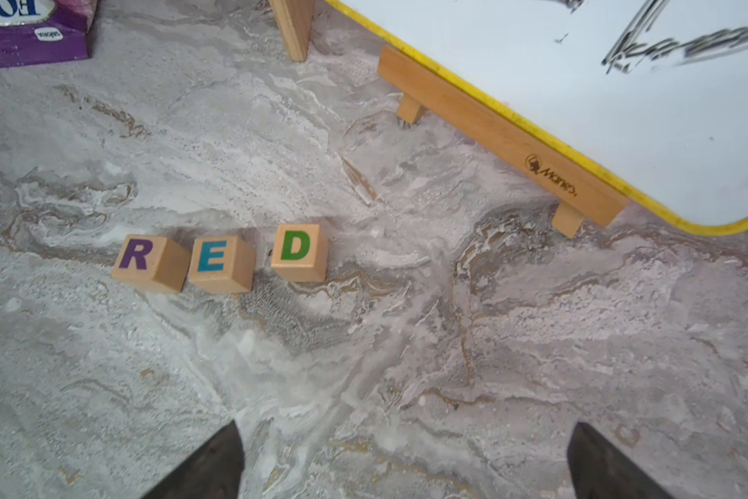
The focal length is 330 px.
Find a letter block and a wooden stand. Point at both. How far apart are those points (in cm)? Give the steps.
Letter block: at (299, 252), depth: about 21.9 cm
Wooden stand: at (589, 199), depth: about 20.0 cm
Difference across the image: about 18.2 cm
Depth difference = 21.9 - 20.0 = 1.9 cm
Distance = sqrt(difference across the image^2 + depth difference^2) = sqrt(18.2^2 + 1.9^2) = 18.3 cm
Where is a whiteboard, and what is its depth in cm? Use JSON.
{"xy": [691, 75], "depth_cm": 16.6}
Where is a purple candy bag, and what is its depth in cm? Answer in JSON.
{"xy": [20, 14], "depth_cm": 31.4}
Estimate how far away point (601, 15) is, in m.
0.177
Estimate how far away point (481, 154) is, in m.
0.279
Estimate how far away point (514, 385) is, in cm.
21.3
